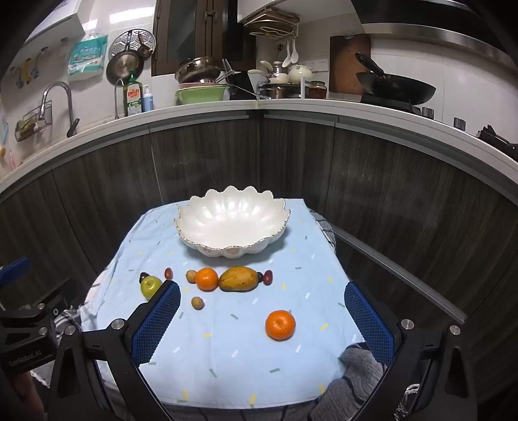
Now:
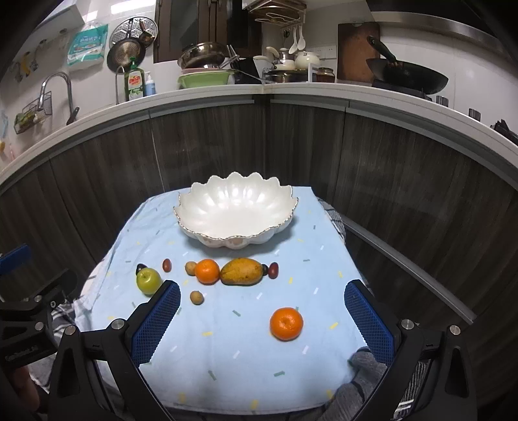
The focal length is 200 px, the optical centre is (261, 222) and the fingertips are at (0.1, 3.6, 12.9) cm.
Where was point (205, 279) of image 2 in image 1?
[204, 286]
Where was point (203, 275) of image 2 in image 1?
[203, 282]
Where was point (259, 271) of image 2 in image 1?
[255, 278]
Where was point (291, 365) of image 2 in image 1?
[286, 362]
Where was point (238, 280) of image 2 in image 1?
[235, 287]
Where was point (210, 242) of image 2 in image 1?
[209, 251]
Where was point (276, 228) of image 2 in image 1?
[270, 238]
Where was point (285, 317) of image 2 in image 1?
[279, 318]
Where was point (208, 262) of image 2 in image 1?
[207, 270]
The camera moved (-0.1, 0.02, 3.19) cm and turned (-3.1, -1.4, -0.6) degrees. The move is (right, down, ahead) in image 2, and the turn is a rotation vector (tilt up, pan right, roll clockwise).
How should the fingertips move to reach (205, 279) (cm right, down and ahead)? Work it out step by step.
In image 1: (204, 286)
Lens distortion: small
With the camera's turn undone = (204, 286) rotated by (3.1, 1.4, 0.6) degrees = (209, 273)
Shift in y = 273 − 279 = -6 px, too small to triangulate
Depth ≈ 33.1 cm
Right of the camera ≈ -10.0 cm
Down from the camera ≈ 10.1 cm
Offset = (right, down, depth) − fingertips = (-10.0, 10.1, 33.1) − (0.1, 3.6, 12.9) = (-10.1, 6.5, 20.2) cm
Between the fingers? no
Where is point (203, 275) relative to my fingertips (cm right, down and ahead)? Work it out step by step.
In image 1: (203, 282)
Lens distortion: small
With the camera's turn undone = (203, 282) rotated by (3.1, 1.4, 0.6) degrees = (209, 269)
Shift in x = 209 − 203 = 6 px, too small to triangulate
Depth ≈ 33.0 cm
Right of the camera ≈ -10.2 cm
Down from the camera ≈ 9.2 cm
Offset = (right, down, depth) − fingertips = (-10.2, 9.2, 33.0) − (0.1, 3.6, 12.9) = (-10.3, 5.6, 20.1) cm
Between the fingers? no
